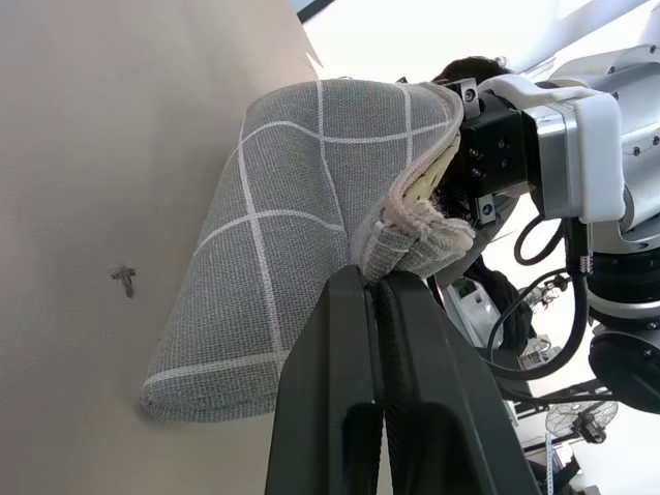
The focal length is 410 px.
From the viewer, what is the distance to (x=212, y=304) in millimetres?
105

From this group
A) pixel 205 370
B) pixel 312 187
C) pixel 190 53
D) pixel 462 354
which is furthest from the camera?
pixel 190 53

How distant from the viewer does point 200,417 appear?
0.096m

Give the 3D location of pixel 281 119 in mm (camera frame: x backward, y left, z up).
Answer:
(-156, 18, 49)

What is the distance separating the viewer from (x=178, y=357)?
9.9cm

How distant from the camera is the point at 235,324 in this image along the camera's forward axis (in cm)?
10.3

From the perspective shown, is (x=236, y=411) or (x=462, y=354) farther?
(x=236, y=411)

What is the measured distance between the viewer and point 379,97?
161 mm

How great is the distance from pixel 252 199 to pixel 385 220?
5.8 cm

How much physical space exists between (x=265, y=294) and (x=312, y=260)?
17 millimetres

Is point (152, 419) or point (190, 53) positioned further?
point (190, 53)

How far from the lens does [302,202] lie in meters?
0.131

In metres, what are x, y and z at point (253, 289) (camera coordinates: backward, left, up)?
(-0.107, 0.020, -0.011)

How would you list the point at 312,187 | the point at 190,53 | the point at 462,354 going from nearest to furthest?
the point at 462,354 → the point at 312,187 → the point at 190,53

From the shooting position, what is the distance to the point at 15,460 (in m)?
0.065

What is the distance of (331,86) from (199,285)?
3.94 inches

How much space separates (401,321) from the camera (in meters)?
0.069

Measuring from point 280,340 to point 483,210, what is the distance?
12.5cm

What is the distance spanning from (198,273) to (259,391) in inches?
1.44

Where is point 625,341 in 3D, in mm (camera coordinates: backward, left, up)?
(-292, -214, -68)

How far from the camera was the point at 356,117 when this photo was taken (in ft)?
0.517

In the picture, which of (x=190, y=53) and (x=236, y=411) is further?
(x=190, y=53)
